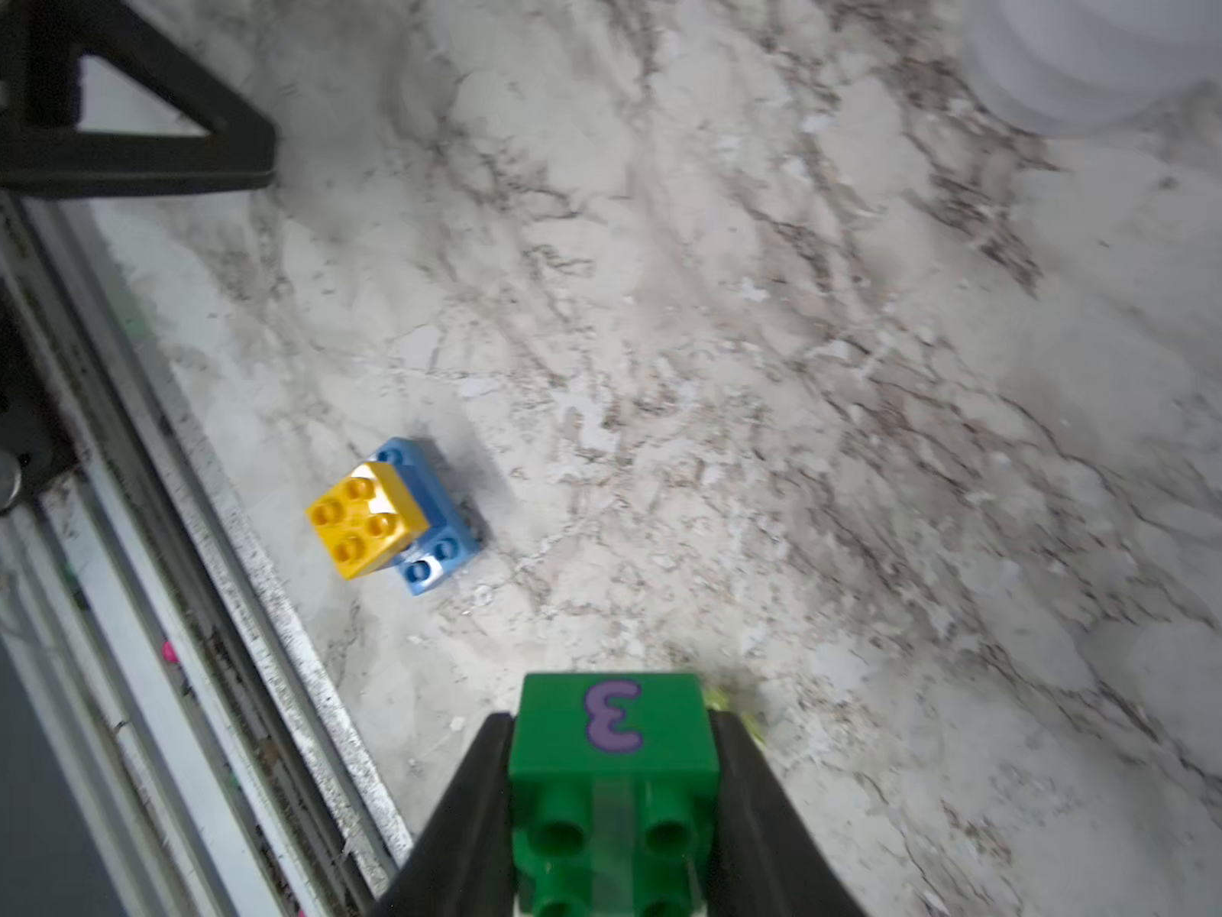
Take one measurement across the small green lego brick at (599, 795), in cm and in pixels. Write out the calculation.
True size ≈ 3.1 cm
Edges: (512, 795), (716, 795)
Size in pixels = 716 - 512 = 204 px
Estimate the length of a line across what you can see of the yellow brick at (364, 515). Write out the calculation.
True size ≈ 3.4 cm
Edges: (342, 480), (390, 557)
Size in pixels = √((390 - 342)² + (557 - 480)²) = 91 px
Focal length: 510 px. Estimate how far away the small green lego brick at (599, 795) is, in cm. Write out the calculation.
Depth = focal length · true size / size in pixels = 510 · 3.1 / 204 = 7.8 cm
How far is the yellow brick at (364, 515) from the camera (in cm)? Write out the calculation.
Depth = focal length · true size / size in pixels = 510 · 3.4 / 91 = 19.1 cm
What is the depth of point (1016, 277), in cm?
23.6
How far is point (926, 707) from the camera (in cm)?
22.9
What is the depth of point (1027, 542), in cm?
22.9
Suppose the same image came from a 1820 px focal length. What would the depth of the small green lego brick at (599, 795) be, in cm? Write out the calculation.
Depth = focal length · true size / size in pixels = 1820 · 3.1 / 204 = 27.7 cm
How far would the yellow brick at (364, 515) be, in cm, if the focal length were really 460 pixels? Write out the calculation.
Depth = focal length · true size / size in pixels = 460 · 3.4 / 91 = 17.2 cm
